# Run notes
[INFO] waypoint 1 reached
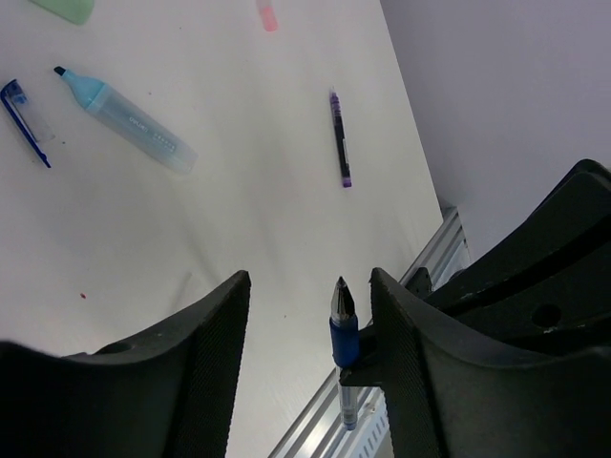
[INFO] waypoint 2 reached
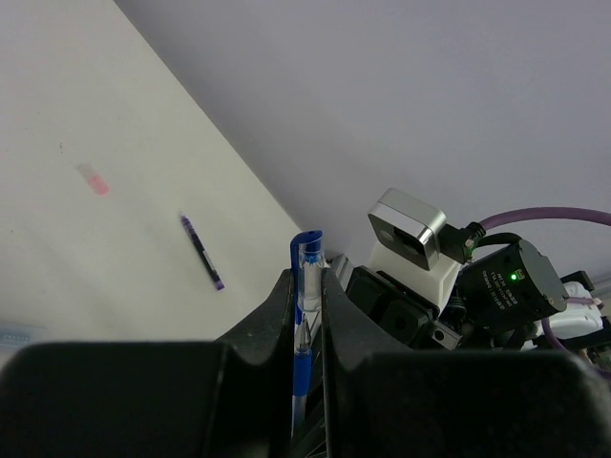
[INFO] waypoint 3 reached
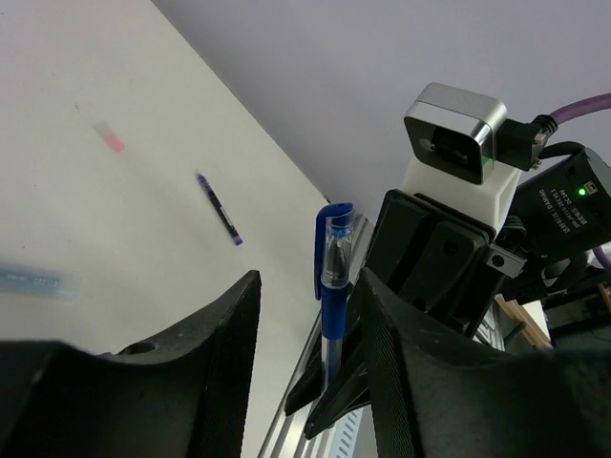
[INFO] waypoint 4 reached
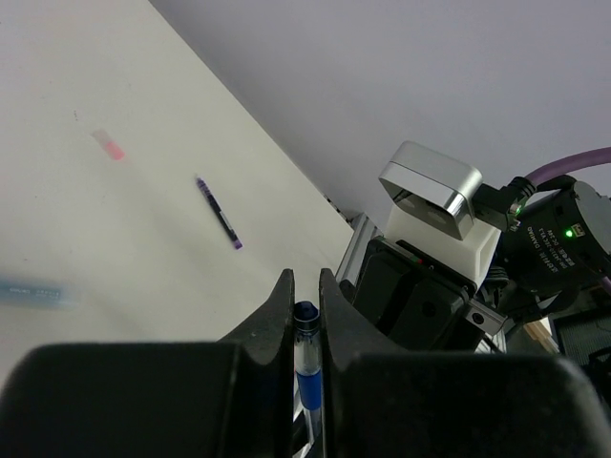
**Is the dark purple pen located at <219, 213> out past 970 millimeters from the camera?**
no

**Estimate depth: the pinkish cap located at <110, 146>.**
457 millimeters

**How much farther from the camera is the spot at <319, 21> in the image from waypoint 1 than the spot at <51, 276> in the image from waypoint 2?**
90 millimeters

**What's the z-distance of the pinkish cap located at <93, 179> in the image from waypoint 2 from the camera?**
444 millimeters

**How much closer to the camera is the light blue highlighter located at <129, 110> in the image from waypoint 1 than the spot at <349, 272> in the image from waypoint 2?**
547 millimeters

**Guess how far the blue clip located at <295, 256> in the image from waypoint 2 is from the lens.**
142 millimeters

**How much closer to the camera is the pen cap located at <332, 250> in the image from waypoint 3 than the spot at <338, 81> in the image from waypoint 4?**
539 millimeters

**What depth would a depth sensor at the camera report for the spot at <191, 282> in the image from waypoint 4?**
455 millimeters

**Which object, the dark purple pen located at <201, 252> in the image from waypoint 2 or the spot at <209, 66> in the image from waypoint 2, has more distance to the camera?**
the spot at <209, 66> in the image from waypoint 2

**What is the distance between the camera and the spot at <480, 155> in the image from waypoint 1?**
661 millimeters

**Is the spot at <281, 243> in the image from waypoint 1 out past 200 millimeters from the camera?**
yes

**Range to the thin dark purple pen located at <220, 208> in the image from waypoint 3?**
524 millimeters

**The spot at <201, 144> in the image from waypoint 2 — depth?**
629 millimeters

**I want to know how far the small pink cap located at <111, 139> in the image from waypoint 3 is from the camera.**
455 millimeters

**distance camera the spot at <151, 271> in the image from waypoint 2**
447 millimeters

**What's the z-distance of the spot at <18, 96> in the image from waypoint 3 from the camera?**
397 millimeters

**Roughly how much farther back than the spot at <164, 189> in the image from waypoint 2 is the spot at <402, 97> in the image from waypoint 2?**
110 millimeters

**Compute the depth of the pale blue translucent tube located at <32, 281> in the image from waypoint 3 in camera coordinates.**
322 millimeters

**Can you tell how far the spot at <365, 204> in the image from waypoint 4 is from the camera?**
802 millimeters

